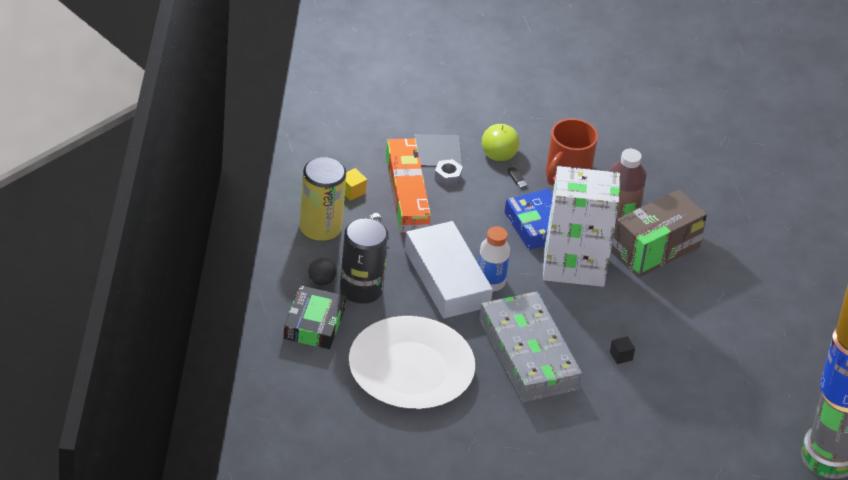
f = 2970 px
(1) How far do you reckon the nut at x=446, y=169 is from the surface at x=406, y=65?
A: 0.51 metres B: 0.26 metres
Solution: B: 0.26 metres
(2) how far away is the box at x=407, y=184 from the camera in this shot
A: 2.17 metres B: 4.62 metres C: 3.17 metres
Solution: B: 4.62 metres
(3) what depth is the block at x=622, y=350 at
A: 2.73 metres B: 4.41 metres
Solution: B: 4.41 metres
